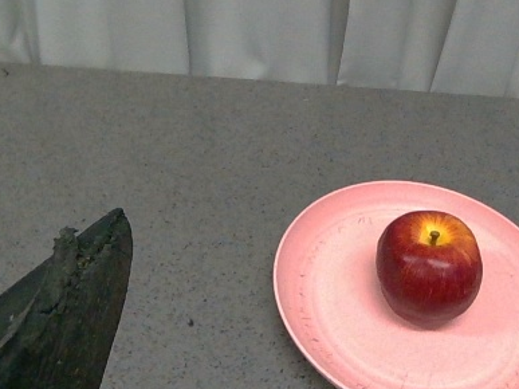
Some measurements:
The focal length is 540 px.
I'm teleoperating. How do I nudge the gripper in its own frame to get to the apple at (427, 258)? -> Right: 7.8 centimeters, down: 19.6 centimeters and forward: 19.7 centimeters
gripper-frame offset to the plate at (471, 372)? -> Right: 11.0 centimeters, down: 26.8 centimeters and forward: 15.9 centimeters
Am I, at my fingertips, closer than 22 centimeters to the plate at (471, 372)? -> No
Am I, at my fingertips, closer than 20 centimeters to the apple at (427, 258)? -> No
